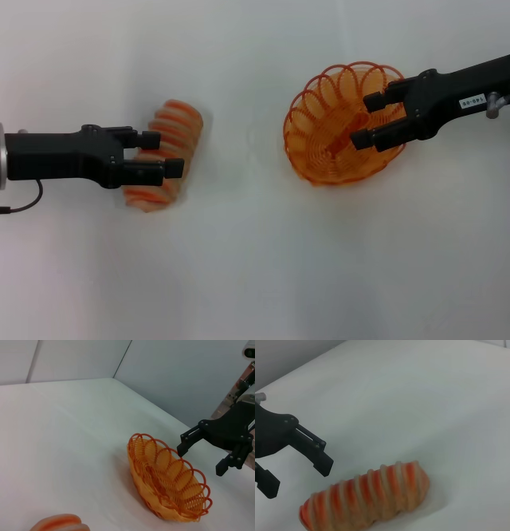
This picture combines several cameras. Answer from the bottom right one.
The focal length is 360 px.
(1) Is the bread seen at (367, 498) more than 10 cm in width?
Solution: no
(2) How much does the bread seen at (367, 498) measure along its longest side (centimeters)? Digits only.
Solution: 14.3
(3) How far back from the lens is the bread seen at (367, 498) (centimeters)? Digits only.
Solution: 38.1
